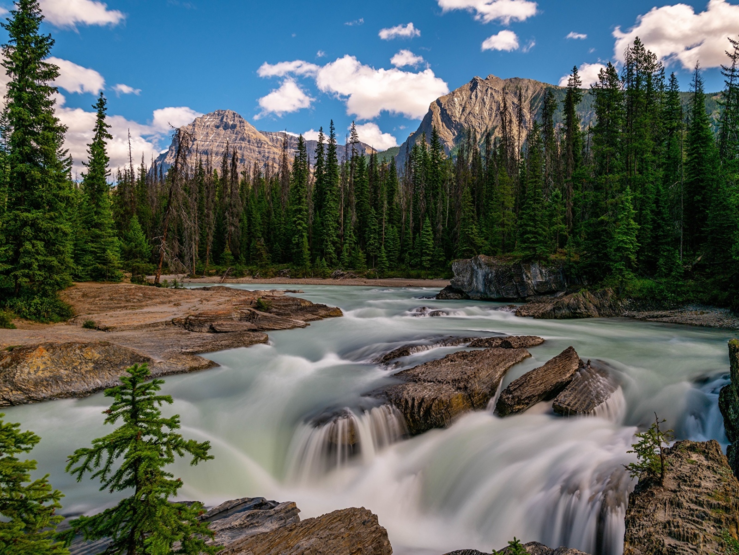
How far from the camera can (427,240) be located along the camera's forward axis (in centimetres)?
4942

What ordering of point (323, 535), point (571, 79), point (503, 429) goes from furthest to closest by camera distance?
point (571, 79)
point (503, 429)
point (323, 535)

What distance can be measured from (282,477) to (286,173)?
68691 millimetres

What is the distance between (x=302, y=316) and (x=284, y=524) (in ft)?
46.9

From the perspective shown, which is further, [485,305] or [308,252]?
[308,252]

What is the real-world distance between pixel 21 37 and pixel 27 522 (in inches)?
872

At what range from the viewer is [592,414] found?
7871 millimetres

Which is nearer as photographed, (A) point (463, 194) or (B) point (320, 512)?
(B) point (320, 512)

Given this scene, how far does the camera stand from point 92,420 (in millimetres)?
8742

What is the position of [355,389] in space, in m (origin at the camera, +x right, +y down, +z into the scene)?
(-0.33, 2.96, 9.97)

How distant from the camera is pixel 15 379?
9254 mm

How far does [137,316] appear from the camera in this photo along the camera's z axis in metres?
16.4

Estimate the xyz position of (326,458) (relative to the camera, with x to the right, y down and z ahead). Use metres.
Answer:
(-0.85, 3.69, 7.71)

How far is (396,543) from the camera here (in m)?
5.77

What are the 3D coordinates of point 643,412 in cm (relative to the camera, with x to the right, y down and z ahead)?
(622, 306, 810)

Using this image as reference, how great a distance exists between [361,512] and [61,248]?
1827cm

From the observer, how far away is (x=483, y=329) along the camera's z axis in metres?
17.1

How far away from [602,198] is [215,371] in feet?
94.1

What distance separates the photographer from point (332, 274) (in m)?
49.2

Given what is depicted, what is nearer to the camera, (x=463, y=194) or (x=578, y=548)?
(x=578, y=548)

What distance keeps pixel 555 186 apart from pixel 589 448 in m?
37.5

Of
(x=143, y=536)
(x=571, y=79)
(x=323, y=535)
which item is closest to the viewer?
(x=143, y=536)

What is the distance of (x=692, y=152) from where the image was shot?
2682 centimetres
